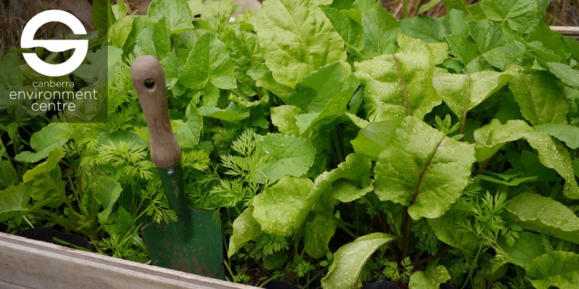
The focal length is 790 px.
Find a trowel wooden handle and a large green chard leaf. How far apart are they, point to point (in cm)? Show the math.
Trowel wooden handle: at (155, 110), depth ≈ 80.7 cm
Large green chard leaf: at (423, 169), depth ≈ 83.6 cm
Difference in the image plane ≈ 28.3 cm
Depth difference = 83.6 − 80.7 = 2.9 cm
Total distance = √(difference in the image plane² + depth difference²) = √(28.3² + 2.9²) = 28.4 cm
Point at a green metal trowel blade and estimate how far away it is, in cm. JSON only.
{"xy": [187, 244], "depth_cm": 93.1}
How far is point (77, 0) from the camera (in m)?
1.20
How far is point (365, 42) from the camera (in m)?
1.06
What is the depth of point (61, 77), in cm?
102.2
